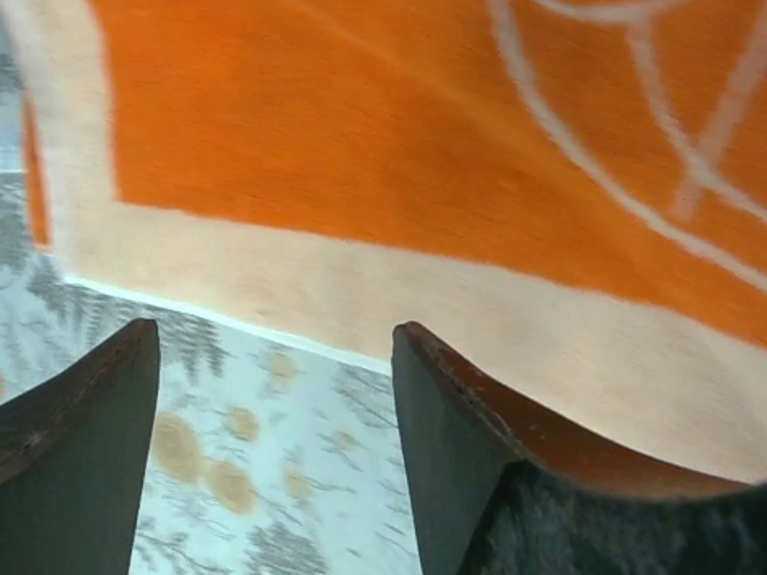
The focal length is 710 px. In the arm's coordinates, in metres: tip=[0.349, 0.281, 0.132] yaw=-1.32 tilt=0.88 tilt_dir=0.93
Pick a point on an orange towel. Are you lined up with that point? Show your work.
Orange towel: pixel (528, 96)
Where the gripper would land, going straight down: (468, 241)
Offset right in the image ≈ 0.019 m
Offset up in the image ≈ 0.047 m
Image right, in the arm's axes = (cos(yaw), sin(yaw)) = (cos(-1.32), sin(-1.32)) = (0.248, -0.969)
Image up, in the arm's axes = (-sin(yaw), cos(yaw)) = (0.969, 0.248)
Move = offset right * image right + offset up * image up = 0.019 * (0.248, -0.969) + 0.047 * (0.969, 0.248) = (0.050, -0.007) m
New position = tip + move = (0.349, 0.281) + (0.050, -0.007) = (0.399, 0.274) m
Length of the move = sqrt(0.050^2 + (-0.007)^2) = 0.050 m
Lined up (within 0.02 m)? 0.050 >= 0.02, so no
